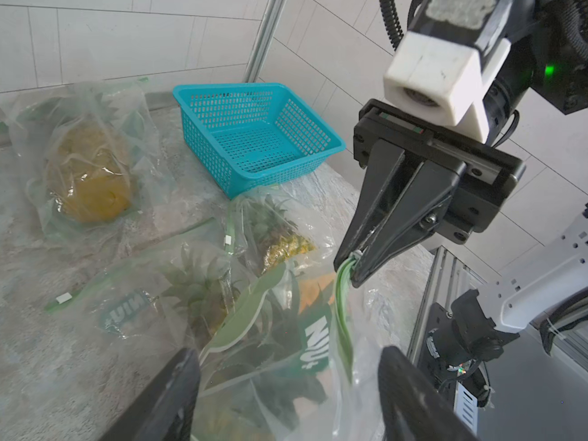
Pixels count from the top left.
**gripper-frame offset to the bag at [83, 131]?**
275 mm left, then 34 mm down, then 324 mm forward

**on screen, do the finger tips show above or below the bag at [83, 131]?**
Below

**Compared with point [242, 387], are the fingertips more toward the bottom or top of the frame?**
Top

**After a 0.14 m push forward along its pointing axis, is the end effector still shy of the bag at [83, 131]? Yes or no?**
Yes

